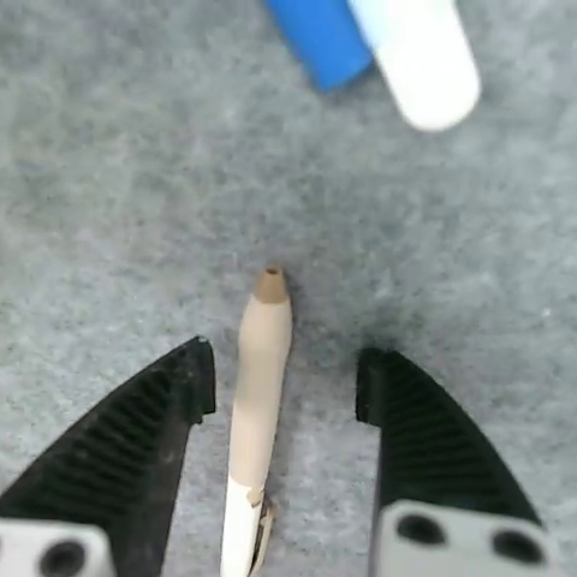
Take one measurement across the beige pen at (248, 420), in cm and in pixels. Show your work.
Physical size ≈ 1.1 cm
Edge pixels: (232, 419), (276, 424)
Apparent size = √((276 − 232)² + (424 − 419)²) = 44 px
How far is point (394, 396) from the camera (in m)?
0.10
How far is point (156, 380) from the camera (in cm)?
11.2
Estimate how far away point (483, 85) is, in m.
0.08
